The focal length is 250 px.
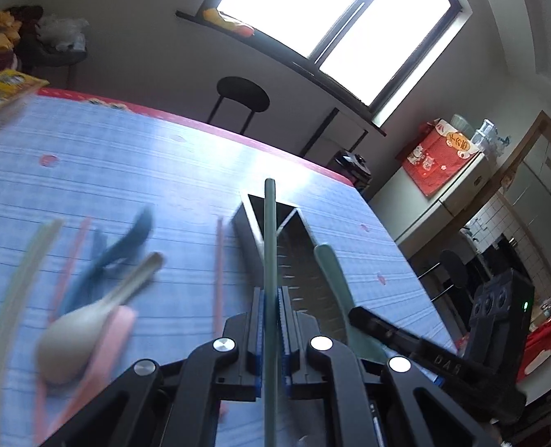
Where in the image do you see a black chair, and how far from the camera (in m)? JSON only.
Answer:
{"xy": [242, 93], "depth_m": 0.971}

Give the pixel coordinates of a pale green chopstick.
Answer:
(18,299)

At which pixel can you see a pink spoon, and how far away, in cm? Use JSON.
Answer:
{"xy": [104, 352], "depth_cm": 12.0}

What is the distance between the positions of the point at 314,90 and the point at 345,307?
1.355 m

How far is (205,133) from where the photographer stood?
1.503 ft

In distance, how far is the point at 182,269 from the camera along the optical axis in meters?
0.228

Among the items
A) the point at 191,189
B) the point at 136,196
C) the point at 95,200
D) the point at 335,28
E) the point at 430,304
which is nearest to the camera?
the point at 95,200

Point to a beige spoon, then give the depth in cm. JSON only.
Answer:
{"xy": [79, 332], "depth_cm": 11.7}

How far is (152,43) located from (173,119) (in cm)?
73.3

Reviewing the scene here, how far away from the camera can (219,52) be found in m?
0.931

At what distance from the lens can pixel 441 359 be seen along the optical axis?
4.56 inches

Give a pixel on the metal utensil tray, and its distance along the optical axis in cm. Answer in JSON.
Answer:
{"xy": [301, 274], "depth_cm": 31.0}

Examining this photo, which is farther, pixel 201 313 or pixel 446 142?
pixel 446 142

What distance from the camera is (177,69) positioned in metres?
0.913

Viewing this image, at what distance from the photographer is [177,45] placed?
829mm

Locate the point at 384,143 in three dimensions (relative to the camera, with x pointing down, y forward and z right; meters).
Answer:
(-0.618, 1.754, 0.835)

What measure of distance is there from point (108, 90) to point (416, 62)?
1.955 m

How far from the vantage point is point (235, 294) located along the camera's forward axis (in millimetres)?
244

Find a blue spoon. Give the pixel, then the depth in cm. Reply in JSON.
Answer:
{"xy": [120, 250], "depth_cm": 18.2}

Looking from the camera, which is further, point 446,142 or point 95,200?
point 446,142

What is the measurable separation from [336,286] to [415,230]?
5.826ft

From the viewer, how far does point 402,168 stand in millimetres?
1785

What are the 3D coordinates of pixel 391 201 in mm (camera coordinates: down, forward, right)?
(-178, 1836, 906)
